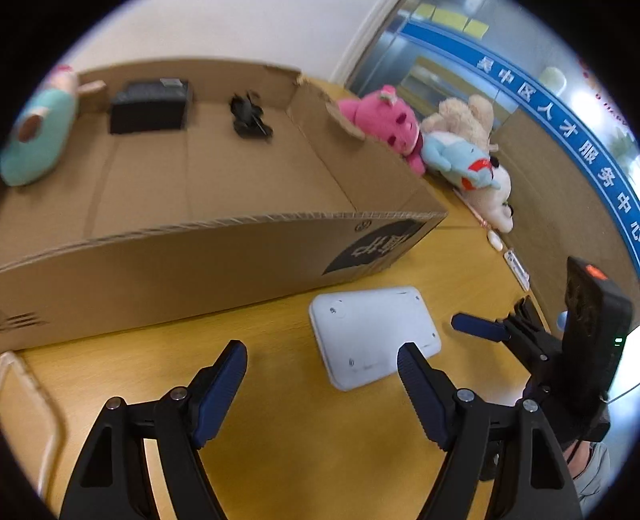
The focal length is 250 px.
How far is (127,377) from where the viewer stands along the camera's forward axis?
0.321ft

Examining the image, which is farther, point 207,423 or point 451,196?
point 451,196

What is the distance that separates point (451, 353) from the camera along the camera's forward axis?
216 mm

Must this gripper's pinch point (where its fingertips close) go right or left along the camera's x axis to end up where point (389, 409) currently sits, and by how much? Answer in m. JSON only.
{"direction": "right", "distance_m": 0.050}

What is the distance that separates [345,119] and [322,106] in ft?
0.205

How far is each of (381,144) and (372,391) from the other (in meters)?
0.227

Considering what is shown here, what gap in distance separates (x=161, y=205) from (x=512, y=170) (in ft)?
2.448

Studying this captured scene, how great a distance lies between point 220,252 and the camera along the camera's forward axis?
91 mm

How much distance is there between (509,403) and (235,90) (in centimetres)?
59.3

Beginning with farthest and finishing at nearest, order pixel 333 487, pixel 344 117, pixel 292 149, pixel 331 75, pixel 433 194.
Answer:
1. pixel 331 75
2. pixel 292 149
3. pixel 344 117
4. pixel 433 194
5. pixel 333 487

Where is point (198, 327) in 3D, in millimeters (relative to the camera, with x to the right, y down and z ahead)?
(-75, 31, 135)

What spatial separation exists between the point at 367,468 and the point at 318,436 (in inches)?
1.72

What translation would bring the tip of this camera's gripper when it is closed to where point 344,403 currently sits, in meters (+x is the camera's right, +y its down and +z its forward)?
(0.015, 0.049, 0.017)

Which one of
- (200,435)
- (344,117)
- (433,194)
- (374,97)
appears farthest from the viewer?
(374,97)

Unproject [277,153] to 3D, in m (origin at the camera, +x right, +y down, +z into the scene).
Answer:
(-0.052, -0.146, 0.262)

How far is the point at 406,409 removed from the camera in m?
0.162

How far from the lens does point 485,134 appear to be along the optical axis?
44.7 cm

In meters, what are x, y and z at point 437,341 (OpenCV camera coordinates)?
(0.094, 0.053, 0.180)

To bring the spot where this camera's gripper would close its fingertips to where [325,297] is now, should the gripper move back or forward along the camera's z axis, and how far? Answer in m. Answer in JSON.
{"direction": "forward", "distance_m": 0.030}

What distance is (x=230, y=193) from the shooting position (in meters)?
0.196

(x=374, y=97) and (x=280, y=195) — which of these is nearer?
(x=280, y=195)

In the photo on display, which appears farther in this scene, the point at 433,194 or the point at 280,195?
the point at 280,195

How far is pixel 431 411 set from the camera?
0.242ft

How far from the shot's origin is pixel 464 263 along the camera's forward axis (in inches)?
13.09

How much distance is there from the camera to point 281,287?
0.151 metres

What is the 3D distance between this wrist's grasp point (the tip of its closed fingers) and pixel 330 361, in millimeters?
18

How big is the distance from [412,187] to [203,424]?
0.738 feet
